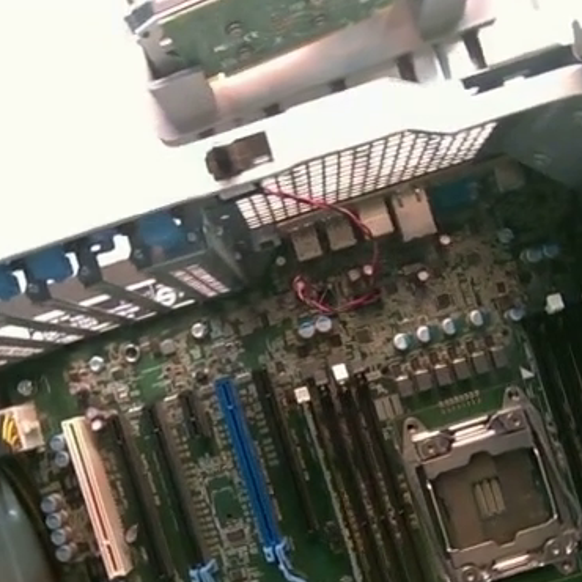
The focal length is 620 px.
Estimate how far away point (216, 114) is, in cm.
34.9
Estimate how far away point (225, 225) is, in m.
0.272
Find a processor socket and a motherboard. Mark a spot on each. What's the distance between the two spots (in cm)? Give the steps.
Processor socket: pixel (493, 497), depth ≈ 32.9 cm
Motherboard: pixel (401, 427), depth ≈ 33.1 cm
Difference across the image ≈ 6.1 cm
Depth difference = 33.1 - 32.9 = 0.2 cm
Distance = √(difference across the image² + depth difference²) = √(6.1² + 0.2²) = 6.1 cm
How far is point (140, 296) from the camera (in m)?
0.274
